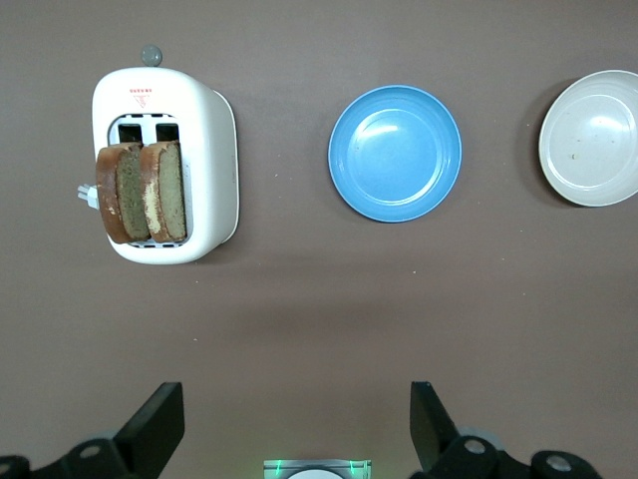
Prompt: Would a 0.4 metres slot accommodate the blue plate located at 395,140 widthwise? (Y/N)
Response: Y

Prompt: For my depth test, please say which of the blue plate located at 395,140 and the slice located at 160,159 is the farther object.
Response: the blue plate

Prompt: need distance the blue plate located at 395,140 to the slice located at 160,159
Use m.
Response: around 0.342 metres

